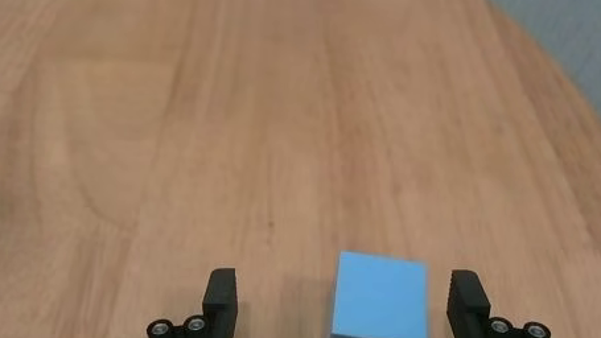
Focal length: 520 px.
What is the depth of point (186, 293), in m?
0.195
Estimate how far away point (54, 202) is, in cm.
21.7
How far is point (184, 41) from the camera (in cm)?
29.8
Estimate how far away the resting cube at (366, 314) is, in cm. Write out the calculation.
Real size ~ 2.9 cm
Edges: (333, 309), (425, 324)
Size in pixels = sqrt((425 - 333)**2 + (324 - 309)**2) = 93 px
Depth = focal length * real size / size in pixels = 520 * 2.9 / 93 = 16.2 cm
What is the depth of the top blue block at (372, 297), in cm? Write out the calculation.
Real size ~ 2.9 cm
Edges: (336, 293), (425, 305)
Size in pixels = sqrt((425 - 336)**2 + (305 - 293)**2) = 90 px
Depth = focal length * real size / size in pixels = 520 * 2.9 / 90 = 16.8 cm
